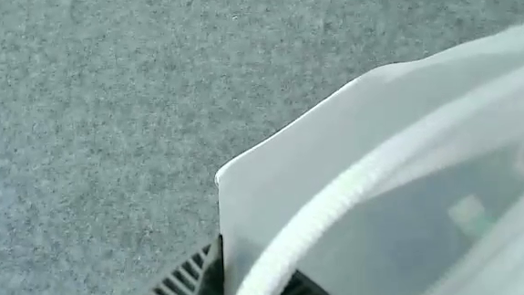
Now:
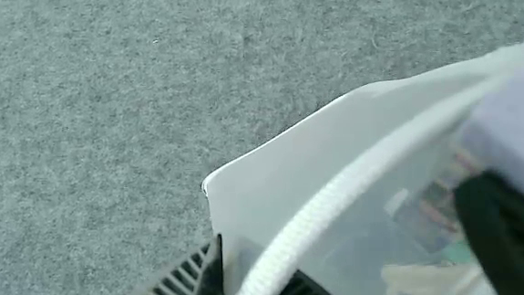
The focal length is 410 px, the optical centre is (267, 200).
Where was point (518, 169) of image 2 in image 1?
out of view
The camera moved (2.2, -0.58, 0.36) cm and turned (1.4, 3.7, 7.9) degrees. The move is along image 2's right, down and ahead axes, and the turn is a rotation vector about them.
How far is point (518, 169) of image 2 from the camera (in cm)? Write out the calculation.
Match in image 1: out of view, so can't triangulate
Estimated depth ~ 10.9 cm
